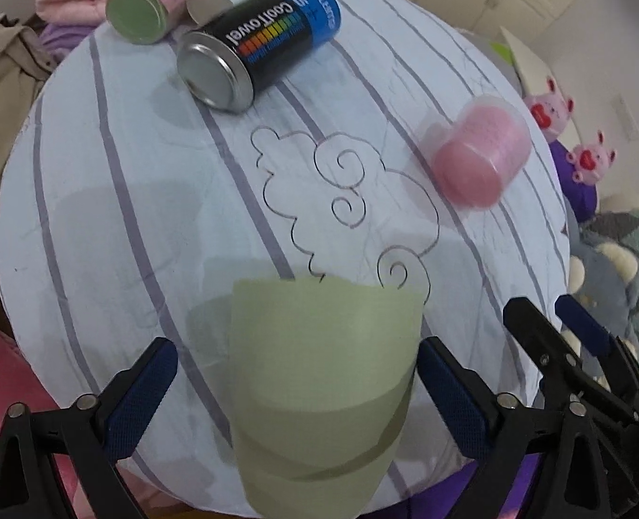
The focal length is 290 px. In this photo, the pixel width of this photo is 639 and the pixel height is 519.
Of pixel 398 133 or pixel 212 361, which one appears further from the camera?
pixel 398 133

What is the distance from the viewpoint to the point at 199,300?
139 millimetres

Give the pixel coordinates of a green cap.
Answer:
(151,6)

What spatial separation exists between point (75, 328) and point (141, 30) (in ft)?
0.742

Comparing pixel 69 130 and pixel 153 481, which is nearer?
pixel 153 481

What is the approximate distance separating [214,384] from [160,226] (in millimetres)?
89

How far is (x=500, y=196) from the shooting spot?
0.161m

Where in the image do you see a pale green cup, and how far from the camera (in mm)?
(322, 394), 86 mm

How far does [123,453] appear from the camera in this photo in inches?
2.22

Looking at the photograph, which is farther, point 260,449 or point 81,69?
point 81,69

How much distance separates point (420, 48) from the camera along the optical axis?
236mm

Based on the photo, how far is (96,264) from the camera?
12.6cm

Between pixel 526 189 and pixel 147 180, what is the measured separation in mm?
313

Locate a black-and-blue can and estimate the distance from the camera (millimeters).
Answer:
(259, 48), 126 millimeters

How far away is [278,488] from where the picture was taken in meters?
0.090

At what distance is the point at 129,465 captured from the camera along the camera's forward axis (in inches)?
4.31

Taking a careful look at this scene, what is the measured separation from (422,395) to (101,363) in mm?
187

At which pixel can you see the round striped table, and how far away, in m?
(123, 209), 0.136 m

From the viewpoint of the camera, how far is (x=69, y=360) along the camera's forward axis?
11.0 centimetres

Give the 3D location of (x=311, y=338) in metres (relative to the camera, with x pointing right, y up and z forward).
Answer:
(-0.002, -0.024, 0.087)

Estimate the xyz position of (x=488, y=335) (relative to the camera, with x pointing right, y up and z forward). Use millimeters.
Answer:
(122, -54, 180)
